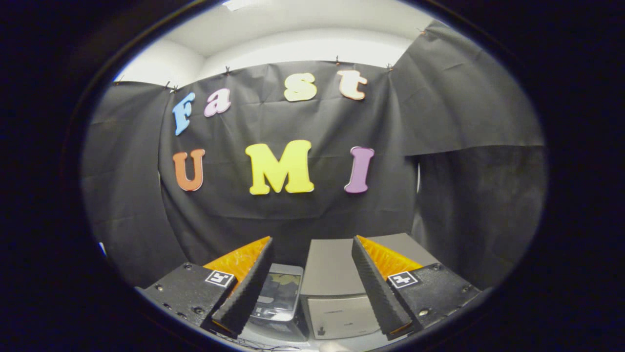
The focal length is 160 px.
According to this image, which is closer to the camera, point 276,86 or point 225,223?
point 276,86

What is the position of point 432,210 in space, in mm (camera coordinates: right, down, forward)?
(433, 141, 460)

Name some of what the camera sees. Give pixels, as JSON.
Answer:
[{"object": "grey box-shaped cabinet", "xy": [337, 274]}, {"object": "small grey washing machine", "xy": [279, 298]}]

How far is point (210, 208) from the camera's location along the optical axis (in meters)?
0.438

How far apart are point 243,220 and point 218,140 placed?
0.298m

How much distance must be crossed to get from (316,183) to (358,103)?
0.951ft

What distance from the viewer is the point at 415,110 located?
0.399 meters

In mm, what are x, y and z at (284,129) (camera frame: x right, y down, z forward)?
(-86, -148, 401)

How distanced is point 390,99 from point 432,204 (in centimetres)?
44.5

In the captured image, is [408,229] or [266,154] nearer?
[266,154]

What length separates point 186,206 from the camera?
43.1 cm

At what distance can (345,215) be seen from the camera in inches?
18.11

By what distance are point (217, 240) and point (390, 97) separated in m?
0.835

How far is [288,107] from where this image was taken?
0.390 m

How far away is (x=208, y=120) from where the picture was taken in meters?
0.385

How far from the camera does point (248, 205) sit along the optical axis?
44.0cm

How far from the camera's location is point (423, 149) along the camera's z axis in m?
0.425

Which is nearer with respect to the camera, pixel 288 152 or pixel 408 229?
pixel 288 152
